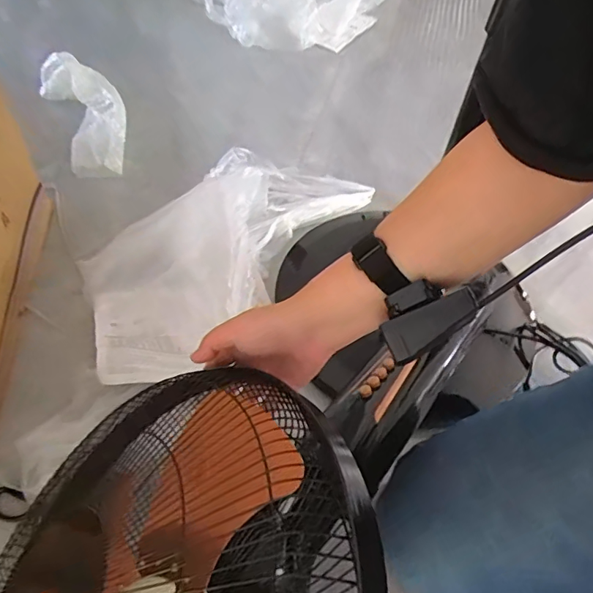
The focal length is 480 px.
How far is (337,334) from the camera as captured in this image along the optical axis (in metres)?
0.391

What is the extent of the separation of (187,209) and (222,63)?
692 millimetres

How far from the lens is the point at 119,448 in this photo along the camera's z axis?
51.6 cm

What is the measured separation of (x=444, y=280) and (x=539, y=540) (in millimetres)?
216

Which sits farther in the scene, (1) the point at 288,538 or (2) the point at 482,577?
(2) the point at 482,577

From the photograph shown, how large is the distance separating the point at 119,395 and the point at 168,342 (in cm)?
11.2

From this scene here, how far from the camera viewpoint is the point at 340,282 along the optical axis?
0.380m

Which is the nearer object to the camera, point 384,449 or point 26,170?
point 384,449

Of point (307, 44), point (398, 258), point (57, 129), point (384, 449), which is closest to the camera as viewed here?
point (398, 258)

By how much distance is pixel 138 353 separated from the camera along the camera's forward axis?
617 mm

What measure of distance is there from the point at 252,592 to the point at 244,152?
0.767 metres

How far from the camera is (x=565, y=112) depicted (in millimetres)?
306

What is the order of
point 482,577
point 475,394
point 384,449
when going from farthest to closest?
point 475,394 → point 384,449 → point 482,577

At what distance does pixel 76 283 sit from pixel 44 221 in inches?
4.42

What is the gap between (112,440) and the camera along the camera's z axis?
0.507 m

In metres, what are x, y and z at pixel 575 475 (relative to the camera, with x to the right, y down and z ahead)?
(0.212, 0.136, 0.360)

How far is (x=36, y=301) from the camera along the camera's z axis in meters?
0.706

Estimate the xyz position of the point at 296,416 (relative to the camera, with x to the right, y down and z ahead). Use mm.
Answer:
(0, 107, 426)

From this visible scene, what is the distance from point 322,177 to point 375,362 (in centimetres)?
50.1

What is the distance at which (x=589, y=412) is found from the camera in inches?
14.90

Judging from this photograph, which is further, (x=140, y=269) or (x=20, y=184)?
(x=20, y=184)

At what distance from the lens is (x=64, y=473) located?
1.607ft

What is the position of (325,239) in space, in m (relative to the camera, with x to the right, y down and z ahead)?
(0.048, -0.096, 0.792)
